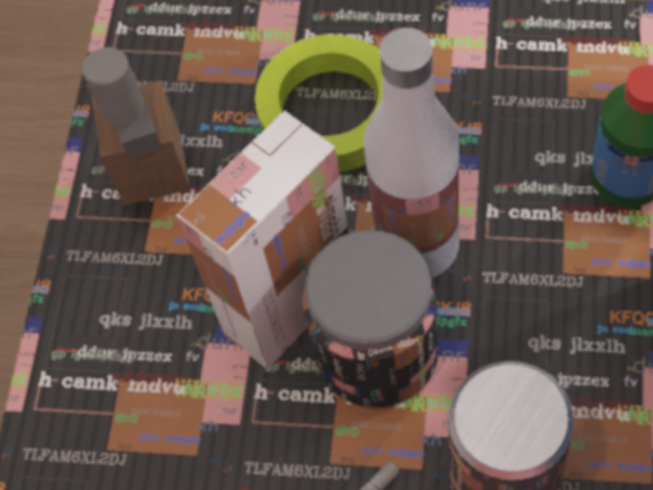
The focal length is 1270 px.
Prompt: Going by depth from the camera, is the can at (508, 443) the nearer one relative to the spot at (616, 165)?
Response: yes

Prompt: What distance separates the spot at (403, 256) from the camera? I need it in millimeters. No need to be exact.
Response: 793 millimetres

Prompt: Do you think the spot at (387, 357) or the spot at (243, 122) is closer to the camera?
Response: the spot at (387, 357)

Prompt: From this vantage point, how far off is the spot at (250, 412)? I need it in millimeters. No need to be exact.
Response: 871 millimetres

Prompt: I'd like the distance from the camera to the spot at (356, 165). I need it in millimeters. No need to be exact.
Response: 952 millimetres

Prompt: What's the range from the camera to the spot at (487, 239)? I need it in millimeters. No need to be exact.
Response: 917 millimetres

